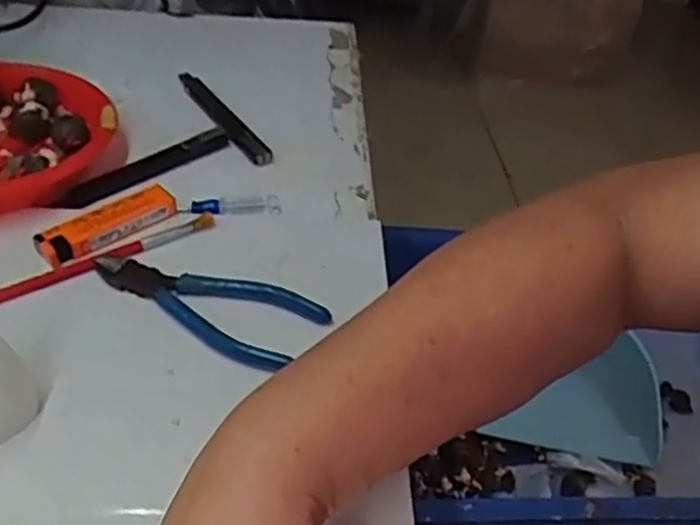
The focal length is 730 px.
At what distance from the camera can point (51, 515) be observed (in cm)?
29.2

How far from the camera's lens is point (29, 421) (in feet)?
1.052

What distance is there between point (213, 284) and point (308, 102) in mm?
208

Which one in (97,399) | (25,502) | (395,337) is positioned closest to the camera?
(395,337)

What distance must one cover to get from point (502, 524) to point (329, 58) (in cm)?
42.5

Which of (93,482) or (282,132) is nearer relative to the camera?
(93,482)

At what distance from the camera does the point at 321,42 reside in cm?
61.1

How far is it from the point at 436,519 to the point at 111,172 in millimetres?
386

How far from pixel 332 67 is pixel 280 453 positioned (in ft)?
1.413

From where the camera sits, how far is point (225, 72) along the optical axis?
1.788ft

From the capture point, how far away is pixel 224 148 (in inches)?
19.81

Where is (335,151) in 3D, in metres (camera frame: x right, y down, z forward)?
(-0.010, -0.077, 0.507)

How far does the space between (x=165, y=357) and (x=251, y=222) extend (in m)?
0.113

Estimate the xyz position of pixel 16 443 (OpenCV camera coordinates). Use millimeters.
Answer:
(-143, 78, 313)

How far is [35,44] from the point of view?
1.878 feet

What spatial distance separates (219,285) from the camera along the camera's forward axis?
384mm

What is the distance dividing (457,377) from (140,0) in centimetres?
53.3

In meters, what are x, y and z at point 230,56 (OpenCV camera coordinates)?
(-0.091, -0.157, 0.555)

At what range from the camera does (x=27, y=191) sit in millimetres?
420

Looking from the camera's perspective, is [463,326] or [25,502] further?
[25,502]

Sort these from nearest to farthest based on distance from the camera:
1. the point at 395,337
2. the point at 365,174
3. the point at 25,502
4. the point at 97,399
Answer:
the point at 395,337 < the point at 25,502 < the point at 97,399 < the point at 365,174

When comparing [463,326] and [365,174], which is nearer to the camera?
[463,326]

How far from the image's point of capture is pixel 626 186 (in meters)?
0.302
